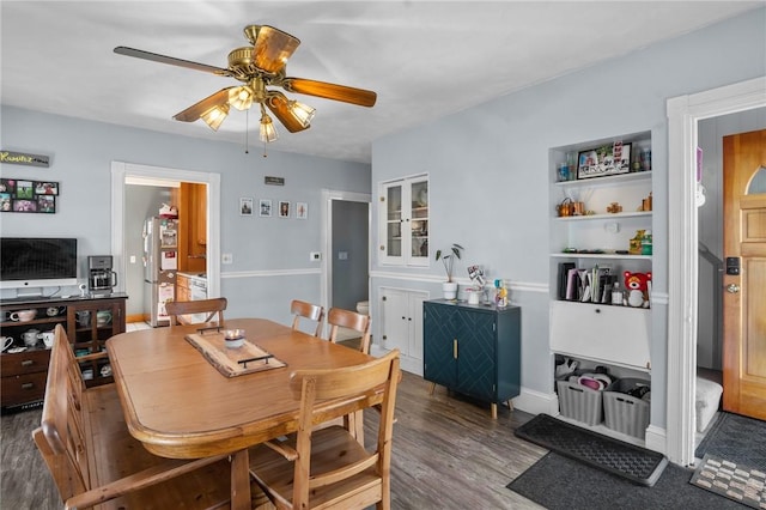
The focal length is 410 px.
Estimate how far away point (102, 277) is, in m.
3.846
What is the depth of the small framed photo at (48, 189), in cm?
368.6
